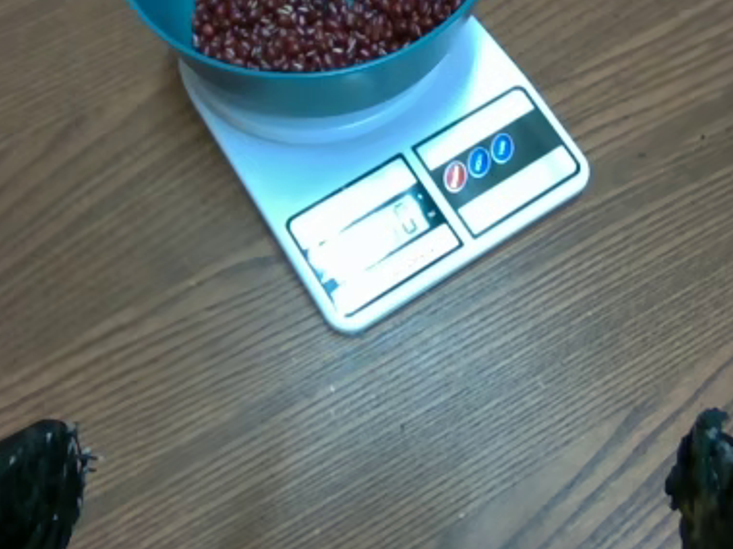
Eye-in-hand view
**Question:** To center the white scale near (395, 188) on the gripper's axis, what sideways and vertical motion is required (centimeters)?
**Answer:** Go 0.3 cm to the right and 4.2 cm down.

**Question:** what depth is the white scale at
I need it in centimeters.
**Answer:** Looks like 30.8 cm.

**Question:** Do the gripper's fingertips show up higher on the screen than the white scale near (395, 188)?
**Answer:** No.

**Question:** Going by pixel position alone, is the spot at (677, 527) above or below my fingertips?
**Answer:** The spot at (677, 527) appears below the fingertips in the picture.

